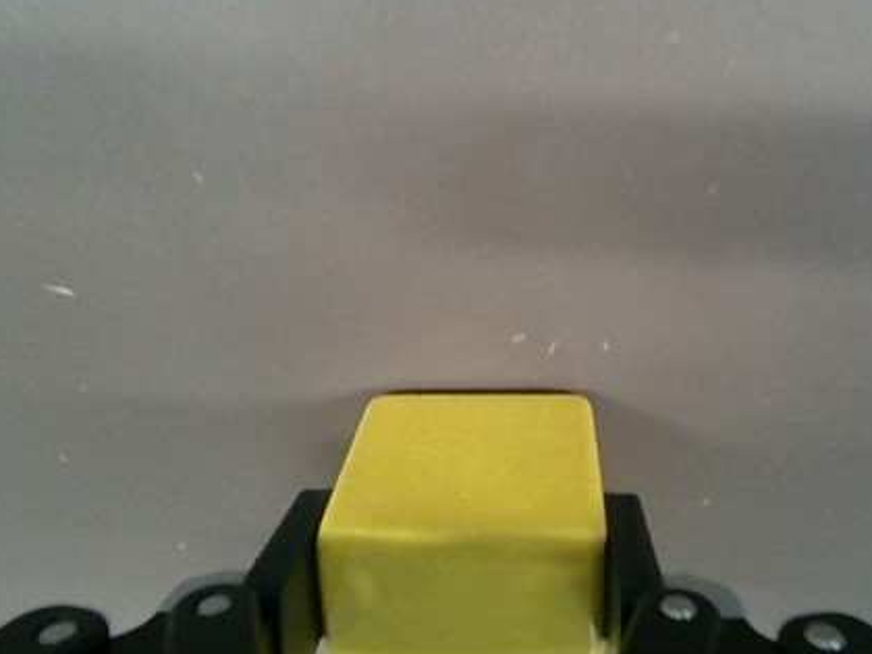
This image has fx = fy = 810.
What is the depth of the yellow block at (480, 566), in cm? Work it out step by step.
Real size ~ 4.7 cm
Edges: (318, 566), (603, 566)
Apparent size = 603 - 318 = 285 px
Distance = focal length * real size / apparent size = 810 * 4.7 / 285 = 13.4 cm
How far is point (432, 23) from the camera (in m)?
0.158
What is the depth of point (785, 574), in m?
0.196
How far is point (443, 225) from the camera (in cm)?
17.0
